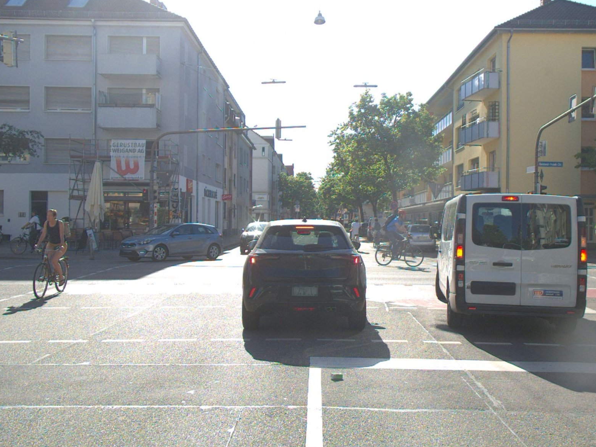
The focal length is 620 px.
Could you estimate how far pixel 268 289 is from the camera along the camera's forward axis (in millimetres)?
8288

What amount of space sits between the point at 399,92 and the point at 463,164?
7070 millimetres

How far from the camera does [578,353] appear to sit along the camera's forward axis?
739 centimetres

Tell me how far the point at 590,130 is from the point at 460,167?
12299 millimetres

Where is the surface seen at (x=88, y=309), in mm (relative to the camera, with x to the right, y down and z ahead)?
(-3703, 1460, 11120)

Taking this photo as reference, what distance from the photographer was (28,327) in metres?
9.26

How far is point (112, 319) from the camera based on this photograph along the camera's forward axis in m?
9.89

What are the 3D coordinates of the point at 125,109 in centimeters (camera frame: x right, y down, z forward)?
(-945, -599, 3422)

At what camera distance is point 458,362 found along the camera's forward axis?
6.79 meters

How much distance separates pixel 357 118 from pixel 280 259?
1434 inches

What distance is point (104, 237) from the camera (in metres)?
29.6

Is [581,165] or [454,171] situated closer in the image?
[581,165]

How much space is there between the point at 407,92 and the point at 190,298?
36936 mm

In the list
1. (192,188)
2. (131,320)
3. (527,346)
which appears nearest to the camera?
(527,346)

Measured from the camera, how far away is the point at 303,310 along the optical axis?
8230 mm

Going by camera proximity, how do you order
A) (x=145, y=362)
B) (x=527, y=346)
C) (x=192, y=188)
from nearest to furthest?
(x=145, y=362) < (x=527, y=346) < (x=192, y=188)

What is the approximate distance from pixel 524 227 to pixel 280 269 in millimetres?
4524

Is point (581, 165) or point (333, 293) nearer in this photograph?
point (333, 293)

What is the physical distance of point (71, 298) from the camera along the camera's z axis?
1280 cm

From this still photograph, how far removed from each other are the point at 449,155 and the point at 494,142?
12139 millimetres

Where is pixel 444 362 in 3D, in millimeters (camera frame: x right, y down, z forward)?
(1644, 1480, 6837)

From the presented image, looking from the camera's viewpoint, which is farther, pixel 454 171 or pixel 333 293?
pixel 454 171

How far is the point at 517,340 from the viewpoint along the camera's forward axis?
8.22m
